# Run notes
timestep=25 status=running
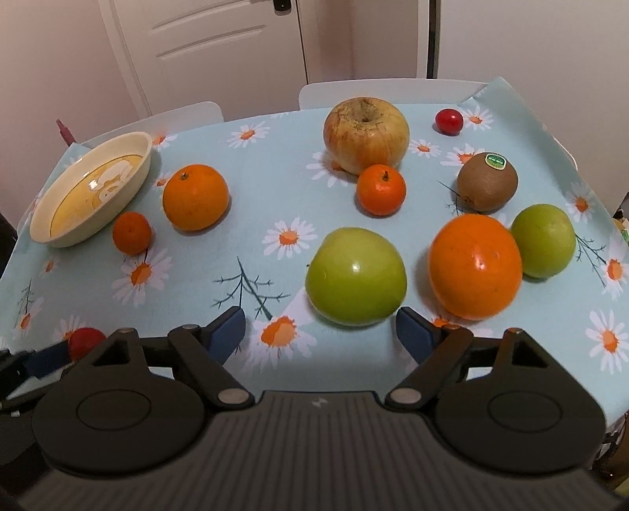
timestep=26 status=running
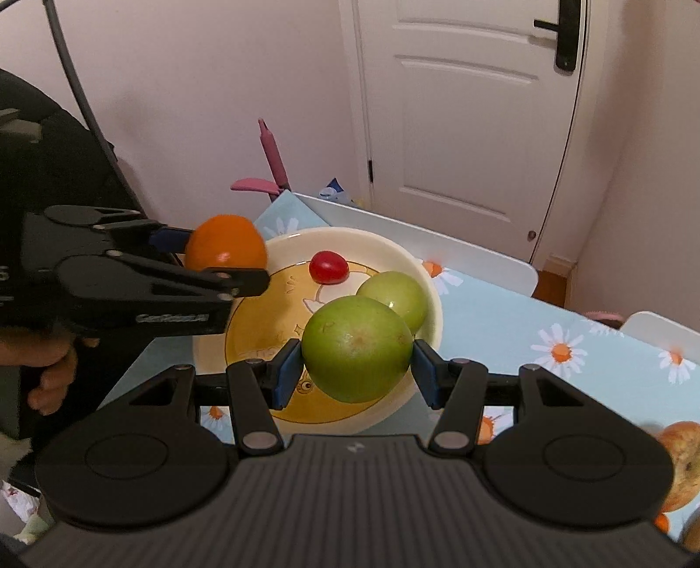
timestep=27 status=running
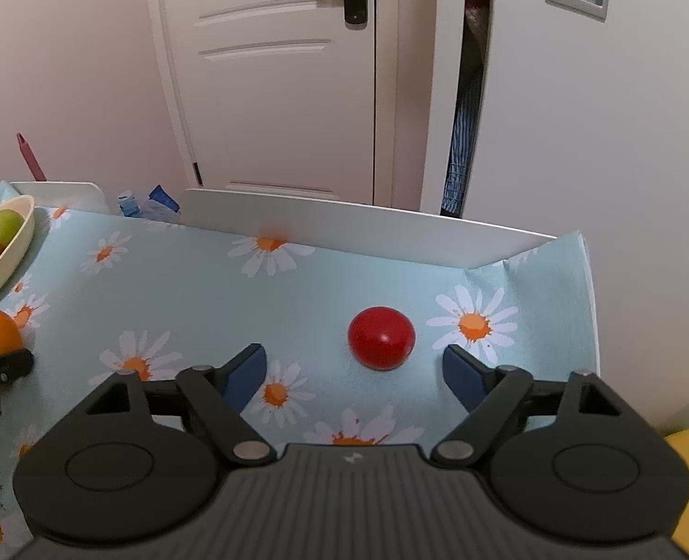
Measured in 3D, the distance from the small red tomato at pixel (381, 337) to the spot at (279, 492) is 4.7 inches.
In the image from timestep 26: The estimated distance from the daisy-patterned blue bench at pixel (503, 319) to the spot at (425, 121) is 40.1 inches.
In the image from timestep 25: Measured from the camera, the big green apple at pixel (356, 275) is 5.6 inches away.
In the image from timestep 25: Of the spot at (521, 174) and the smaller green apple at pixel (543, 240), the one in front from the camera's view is the smaller green apple at pixel (543, 240).
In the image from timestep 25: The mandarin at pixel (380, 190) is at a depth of 8.2 inches.
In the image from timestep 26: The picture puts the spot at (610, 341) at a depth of 9.0 inches.
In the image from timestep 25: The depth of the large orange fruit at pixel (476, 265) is 5.4 inches.
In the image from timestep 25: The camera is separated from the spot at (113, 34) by 30.9 inches.
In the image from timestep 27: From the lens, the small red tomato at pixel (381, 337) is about 6.4 inches away.
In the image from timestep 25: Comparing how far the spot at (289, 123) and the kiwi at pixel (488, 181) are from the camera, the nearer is the kiwi at pixel (488, 181).
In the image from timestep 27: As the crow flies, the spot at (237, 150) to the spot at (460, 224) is 48.3 inches.
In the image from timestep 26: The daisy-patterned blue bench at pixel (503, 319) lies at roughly 10.4 inches from the camera.
